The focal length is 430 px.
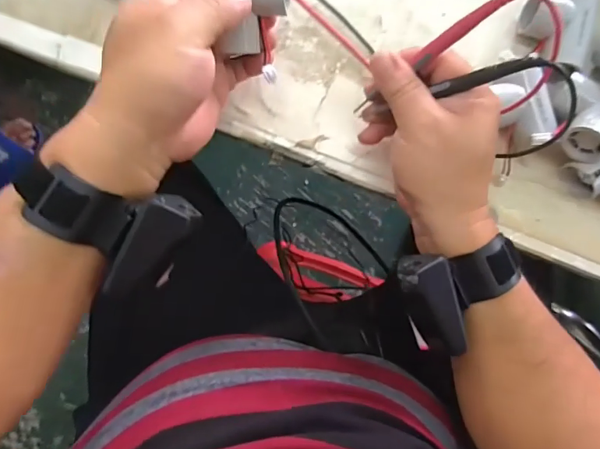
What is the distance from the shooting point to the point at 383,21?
35.7 cm

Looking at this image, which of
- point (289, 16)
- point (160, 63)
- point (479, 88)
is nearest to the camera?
point (160, 63)

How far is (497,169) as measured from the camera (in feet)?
1.120

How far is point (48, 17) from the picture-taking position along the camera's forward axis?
36.6cm

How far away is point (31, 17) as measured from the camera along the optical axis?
365mm

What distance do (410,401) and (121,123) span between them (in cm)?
27.3

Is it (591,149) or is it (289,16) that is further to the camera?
(289,16)

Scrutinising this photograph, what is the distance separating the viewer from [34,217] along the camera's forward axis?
253mm

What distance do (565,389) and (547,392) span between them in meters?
0.013

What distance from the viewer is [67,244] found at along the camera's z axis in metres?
0.264

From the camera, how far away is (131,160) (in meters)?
0.264

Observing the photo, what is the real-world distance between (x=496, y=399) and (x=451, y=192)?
0.486 feet

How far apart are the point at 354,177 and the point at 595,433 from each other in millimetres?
242

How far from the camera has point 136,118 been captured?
24.9 centimetres

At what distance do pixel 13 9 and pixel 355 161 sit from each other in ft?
0.984

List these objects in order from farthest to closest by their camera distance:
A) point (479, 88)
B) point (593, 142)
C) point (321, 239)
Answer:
point (321, 239)
point (593, 142)
point (479, 88)

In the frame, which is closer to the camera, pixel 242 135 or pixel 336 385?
pixel 336 385

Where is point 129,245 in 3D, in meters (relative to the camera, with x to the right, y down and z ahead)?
(-0.101, 0.012, 0.270)

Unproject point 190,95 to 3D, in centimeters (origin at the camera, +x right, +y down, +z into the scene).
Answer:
(-6.3, -7.6, 25.8)

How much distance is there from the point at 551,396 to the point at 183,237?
256mm

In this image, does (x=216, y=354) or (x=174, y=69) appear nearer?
(x=174, y=69)

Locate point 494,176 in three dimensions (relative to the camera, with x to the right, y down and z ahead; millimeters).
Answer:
(161, -40, 343)

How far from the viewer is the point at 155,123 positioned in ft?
0.840
